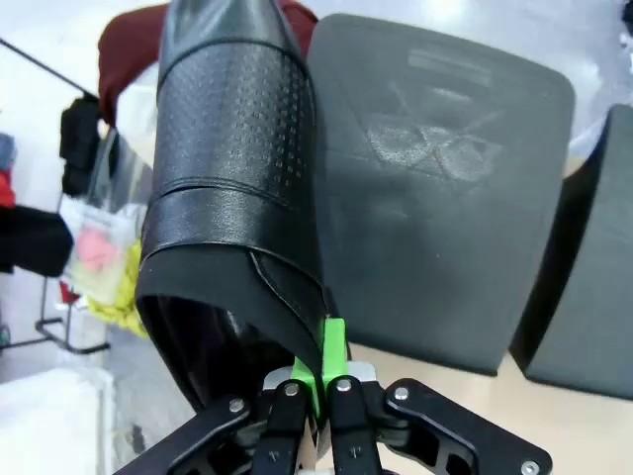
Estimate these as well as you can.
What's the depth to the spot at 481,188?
239 mm
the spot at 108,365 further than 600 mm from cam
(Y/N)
Y
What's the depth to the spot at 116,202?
1218 mm
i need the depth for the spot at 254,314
104 mm
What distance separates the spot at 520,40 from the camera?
963 mm
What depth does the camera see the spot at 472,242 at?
248 mm
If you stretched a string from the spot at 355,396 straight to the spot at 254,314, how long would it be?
39 mm
